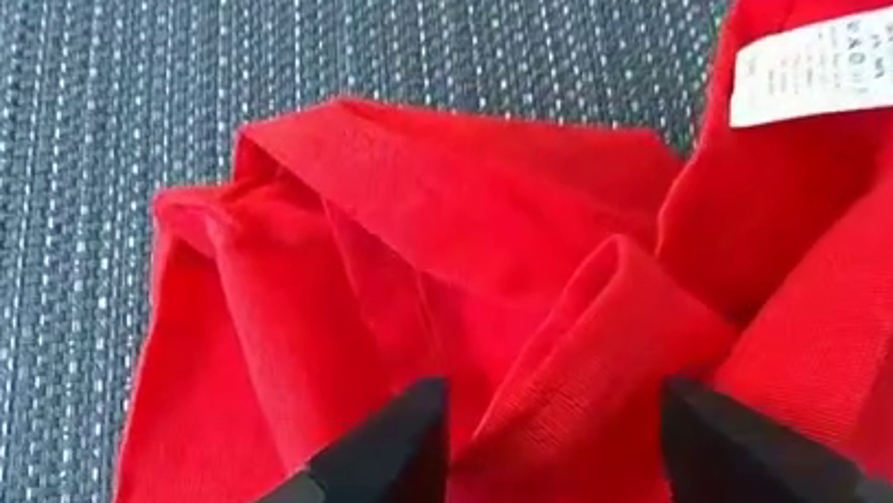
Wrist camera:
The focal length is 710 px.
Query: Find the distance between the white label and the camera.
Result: Around 13.4 centimetres.
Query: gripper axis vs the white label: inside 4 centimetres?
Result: No.
